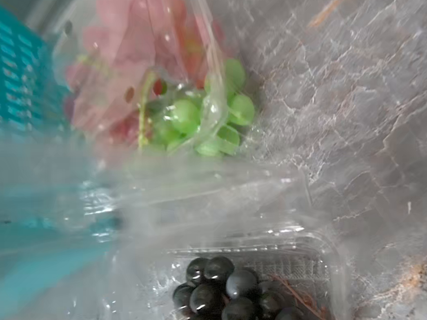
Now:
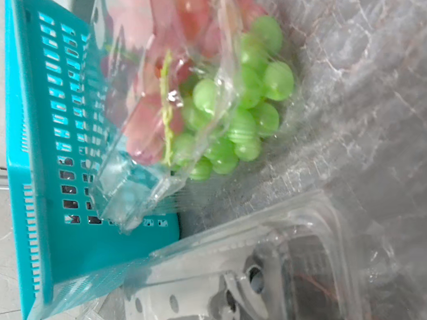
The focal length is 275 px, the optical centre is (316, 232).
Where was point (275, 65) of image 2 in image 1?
[241, 96]
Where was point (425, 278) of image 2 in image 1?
[357, 262]
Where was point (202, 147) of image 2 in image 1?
[181, 155]
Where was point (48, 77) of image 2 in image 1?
out of view
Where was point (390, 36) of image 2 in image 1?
[330, 91]
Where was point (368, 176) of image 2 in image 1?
[314, 188]
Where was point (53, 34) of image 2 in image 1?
out of view
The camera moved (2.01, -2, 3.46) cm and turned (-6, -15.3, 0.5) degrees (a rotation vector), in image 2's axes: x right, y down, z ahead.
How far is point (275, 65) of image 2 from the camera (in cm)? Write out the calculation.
Match in image 1: (241, 96)
Lens distortion: small, but non-square pixels can throw off triangulation
Estimated depth: about 15.2 cm
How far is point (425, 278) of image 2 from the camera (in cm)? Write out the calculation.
Match in image 1: (357, 262)
Lens distortion: small
Without the rotation = (357, 262) rotated by (6, 15.3, -0.5) degrees = (437, 233)
Disparity in y = 233 - 278 = -45 px
Pixels from centre = 233 - 232 = 1 px
Depth = (focal length * move down - pixels from centre * move ahead) / disparity = (275 * (-2) - 1 * 3.46) / (-45) = (-550 - 3.46) / (-45) = -553.46 / (-45) = 12.3 cm
